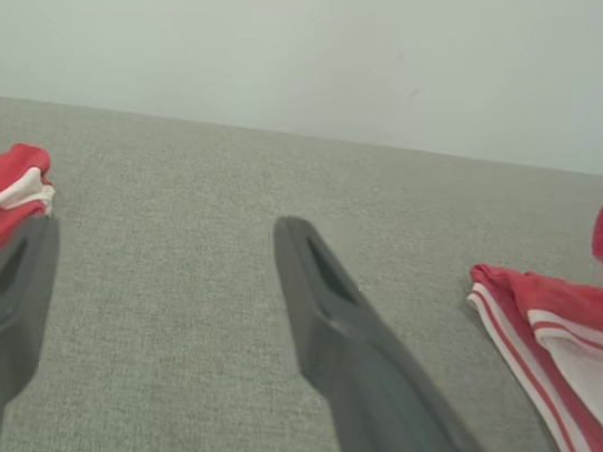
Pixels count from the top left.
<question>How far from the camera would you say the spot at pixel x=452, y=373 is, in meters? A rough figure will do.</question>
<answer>0.26 meters, roughly.</answer>
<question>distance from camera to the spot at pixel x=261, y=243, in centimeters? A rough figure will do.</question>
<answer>Estimated at 31 centimeters.</answer>
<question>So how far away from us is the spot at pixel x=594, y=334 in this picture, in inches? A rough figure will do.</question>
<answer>Estimated at 12 inches.</answer>
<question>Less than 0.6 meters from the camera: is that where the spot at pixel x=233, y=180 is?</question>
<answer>yes</answer>
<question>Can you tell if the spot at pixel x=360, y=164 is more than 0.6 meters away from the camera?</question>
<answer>no</answer>
